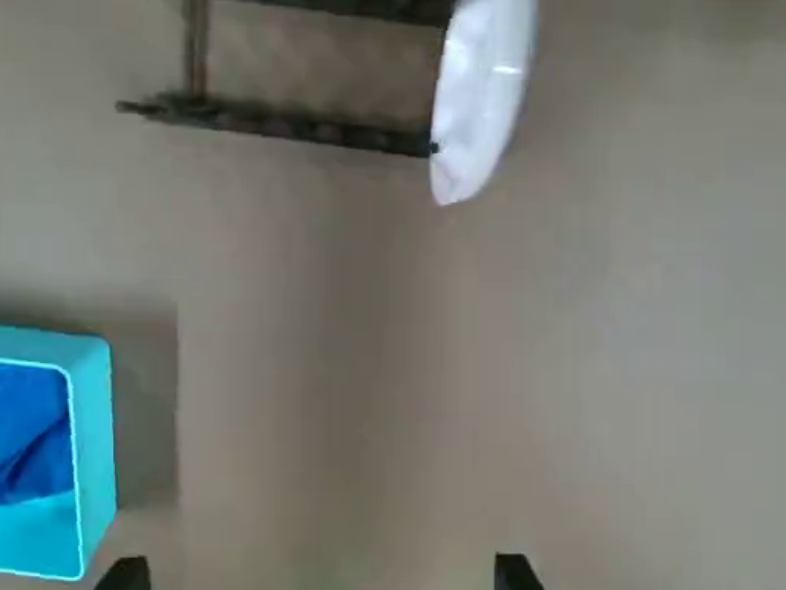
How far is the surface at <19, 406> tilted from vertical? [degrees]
64
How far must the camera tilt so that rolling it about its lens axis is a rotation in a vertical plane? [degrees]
75
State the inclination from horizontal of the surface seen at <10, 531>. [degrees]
85
